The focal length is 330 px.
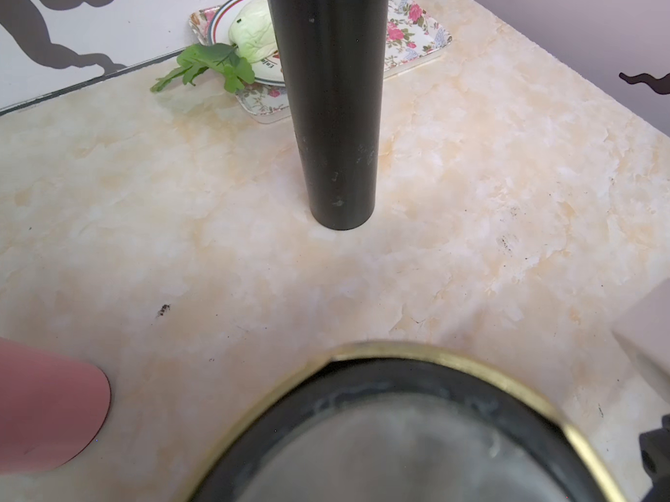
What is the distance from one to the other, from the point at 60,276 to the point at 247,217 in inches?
5.96

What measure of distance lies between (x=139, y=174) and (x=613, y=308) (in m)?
0.474

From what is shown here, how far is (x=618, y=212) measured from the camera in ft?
1.027

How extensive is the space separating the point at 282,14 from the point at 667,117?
1.877ft

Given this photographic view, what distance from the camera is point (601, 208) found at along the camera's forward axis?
12.48 inches

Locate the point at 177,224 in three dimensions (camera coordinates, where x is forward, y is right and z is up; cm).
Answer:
(33.1, -14.1, 2.3)

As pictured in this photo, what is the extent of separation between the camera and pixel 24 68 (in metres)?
0.424

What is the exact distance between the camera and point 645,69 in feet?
1.330

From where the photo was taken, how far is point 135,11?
0.439 meters

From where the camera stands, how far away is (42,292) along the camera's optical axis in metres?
0.306

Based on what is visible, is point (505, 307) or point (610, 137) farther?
point (610, 137)

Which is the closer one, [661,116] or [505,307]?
[505,307]

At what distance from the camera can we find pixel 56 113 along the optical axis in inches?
15.84

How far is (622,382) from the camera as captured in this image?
0.238 m

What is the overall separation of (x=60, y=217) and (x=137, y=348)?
0.149 metres

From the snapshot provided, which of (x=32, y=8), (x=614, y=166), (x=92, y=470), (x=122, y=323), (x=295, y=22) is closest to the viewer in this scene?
(x=295, y=22)

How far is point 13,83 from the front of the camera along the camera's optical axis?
426mm

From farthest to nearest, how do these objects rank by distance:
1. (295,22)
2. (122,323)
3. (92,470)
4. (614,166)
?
(614,166), (122,323), (92,470), (295,22)

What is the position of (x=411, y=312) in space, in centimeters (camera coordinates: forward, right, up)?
(27.9, 6.9, -5.1)

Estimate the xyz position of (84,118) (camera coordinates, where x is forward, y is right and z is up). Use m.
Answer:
(0.398, -0.261, 0.132)

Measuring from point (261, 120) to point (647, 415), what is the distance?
1.478 feet

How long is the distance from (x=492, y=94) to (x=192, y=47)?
0.355 metres

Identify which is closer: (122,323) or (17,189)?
(122,323)
